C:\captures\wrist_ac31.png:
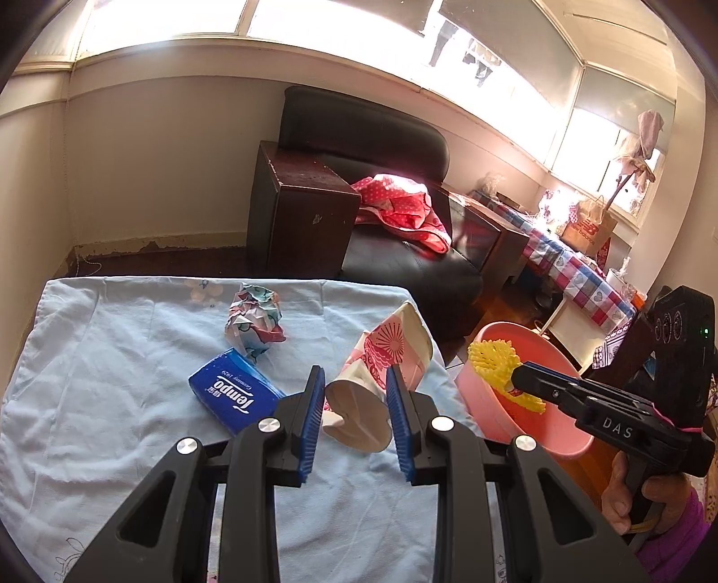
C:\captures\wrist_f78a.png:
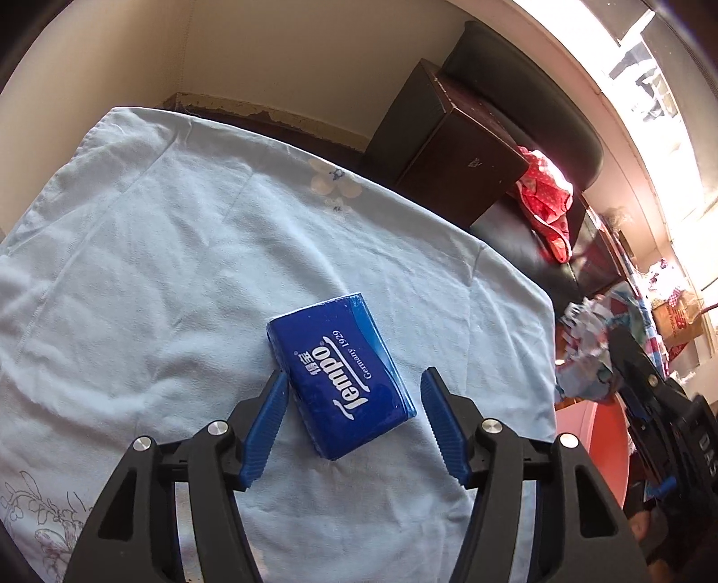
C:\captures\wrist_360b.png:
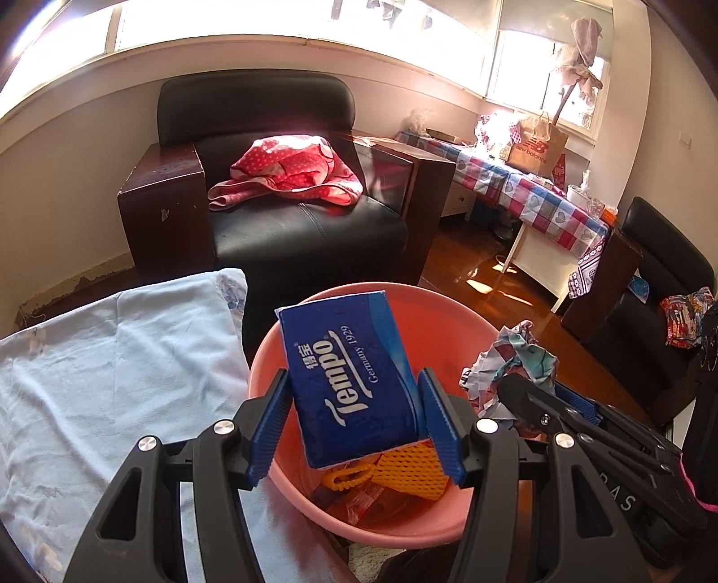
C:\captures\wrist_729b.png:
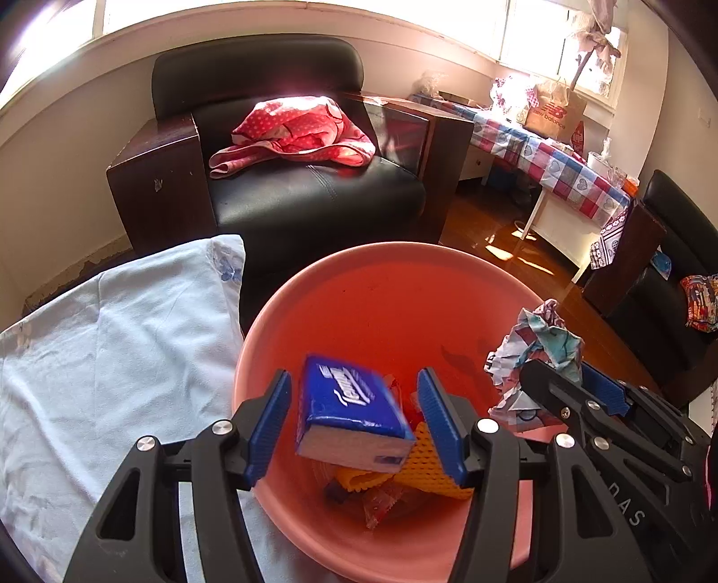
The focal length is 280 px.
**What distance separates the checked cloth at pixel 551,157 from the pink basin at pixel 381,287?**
about 122.7 centimeters

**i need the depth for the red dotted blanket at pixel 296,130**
about 66.8 centimeters

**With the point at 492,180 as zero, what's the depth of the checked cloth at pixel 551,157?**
about -76.3 centimeters

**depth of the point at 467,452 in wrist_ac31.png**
about 6.2 centimeters

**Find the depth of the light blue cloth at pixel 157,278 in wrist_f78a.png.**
about 13.2 centimeters

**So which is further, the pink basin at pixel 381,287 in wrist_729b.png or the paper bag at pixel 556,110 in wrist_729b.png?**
the paper bag

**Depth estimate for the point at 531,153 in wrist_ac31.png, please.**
about 153.7 centimeters

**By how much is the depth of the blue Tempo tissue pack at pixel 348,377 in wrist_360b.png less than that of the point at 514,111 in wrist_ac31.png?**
120.7 centimeters

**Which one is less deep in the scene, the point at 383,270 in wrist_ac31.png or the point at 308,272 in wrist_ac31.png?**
the point at 308,272 in wrist_ac31.png

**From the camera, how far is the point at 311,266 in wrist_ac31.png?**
about 63.2 centimeters

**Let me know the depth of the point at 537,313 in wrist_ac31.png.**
about 166.1 centimeters

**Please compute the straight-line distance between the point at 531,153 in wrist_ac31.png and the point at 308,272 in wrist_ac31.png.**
about 198.8 centimeters

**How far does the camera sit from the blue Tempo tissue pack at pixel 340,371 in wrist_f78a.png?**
about 12.7 centimeters

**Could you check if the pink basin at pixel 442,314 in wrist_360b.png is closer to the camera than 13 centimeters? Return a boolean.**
false

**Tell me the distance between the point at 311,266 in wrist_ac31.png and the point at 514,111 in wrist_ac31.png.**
about 184.4 centimeters

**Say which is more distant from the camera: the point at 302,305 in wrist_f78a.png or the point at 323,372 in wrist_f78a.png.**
the point at 302,305 in wrist_f78a.png

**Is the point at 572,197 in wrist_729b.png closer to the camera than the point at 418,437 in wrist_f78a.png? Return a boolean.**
false

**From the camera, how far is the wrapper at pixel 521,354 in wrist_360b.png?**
about 13.2 centimeters

